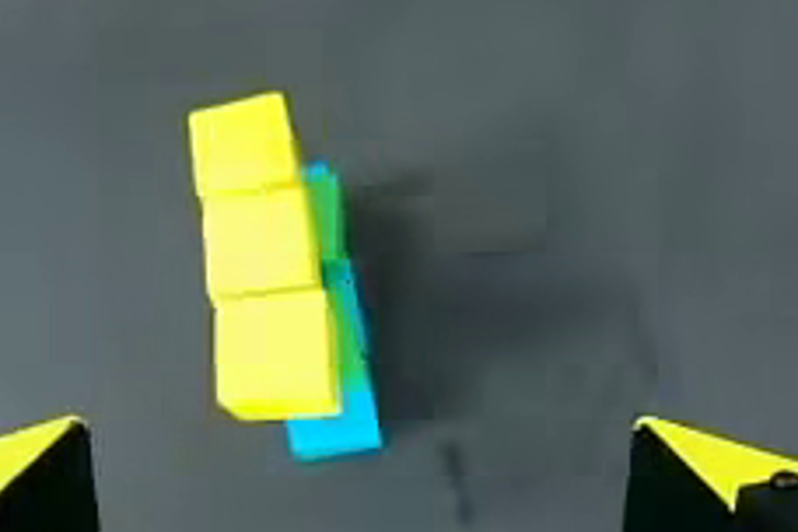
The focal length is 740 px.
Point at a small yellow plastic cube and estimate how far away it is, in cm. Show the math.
Pixel: (260, 232)
Edge pixels: (206, 248), (313, 234)
Size in pixels = sqrt((313 - 206)**2 + (248 - 234)**2) = 108 px
True size ~ 3.1 cm
Depth = focal length * true size / size in pixels = 740 * 3.1 / 108 = 21.2 cm
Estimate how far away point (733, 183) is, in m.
0.303
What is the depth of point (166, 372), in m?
0.277
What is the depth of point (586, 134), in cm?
31.7
